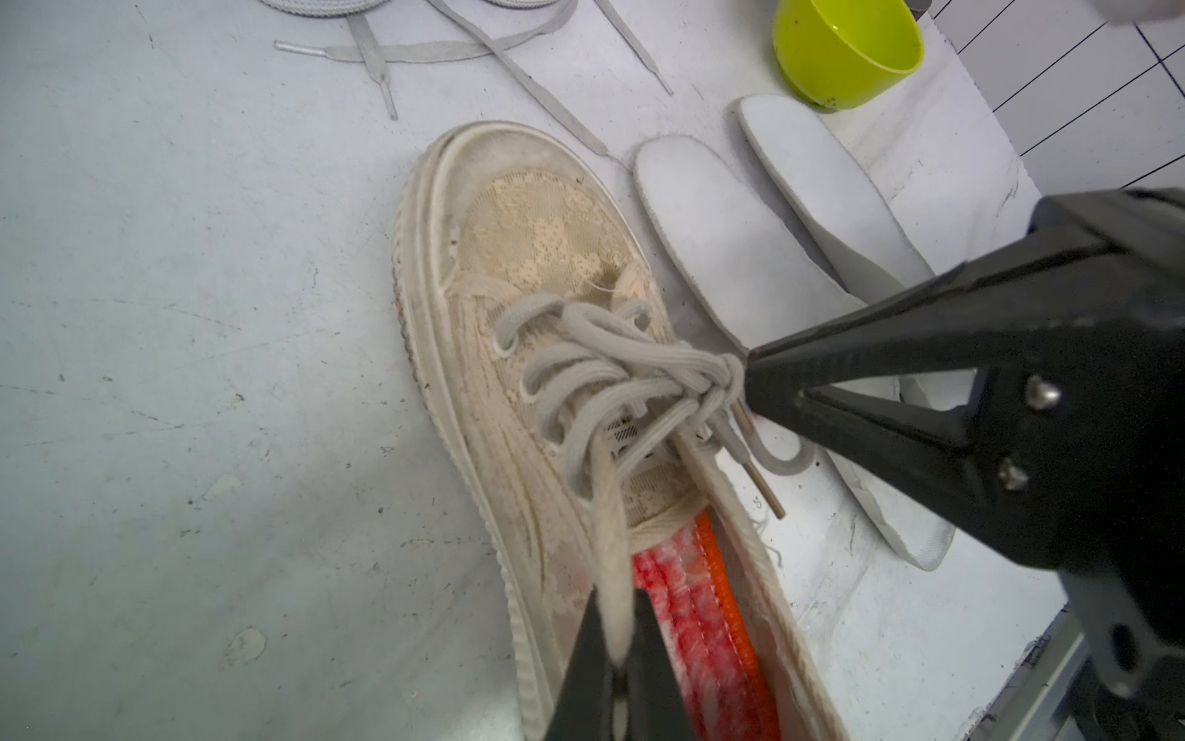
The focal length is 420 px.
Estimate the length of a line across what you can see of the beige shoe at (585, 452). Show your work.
Real size ~ 7.4 cm
Edges: (470, 488), (725, 410)
Size in the image = sqrt((725 - 470)**2 + (488 - 410)**2) = 267 px
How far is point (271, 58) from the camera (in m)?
0.178
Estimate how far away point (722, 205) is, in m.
0.232
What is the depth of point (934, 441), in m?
0.116
